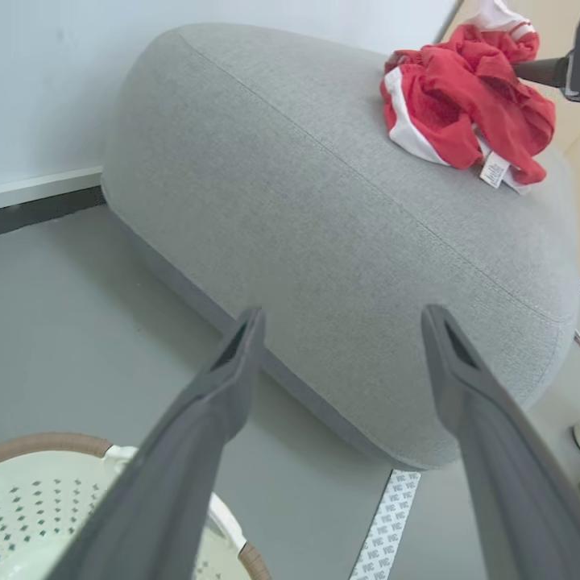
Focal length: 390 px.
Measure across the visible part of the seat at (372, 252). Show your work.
Real span ≈ 52.9 cm
Endpoints: (115, 118), (565, 354)
Apparent span = √((565 − 115)² + (354 − 118)²) = 508 px
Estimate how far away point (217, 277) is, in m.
0.438
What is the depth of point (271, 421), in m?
0.509
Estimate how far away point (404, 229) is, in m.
0.357
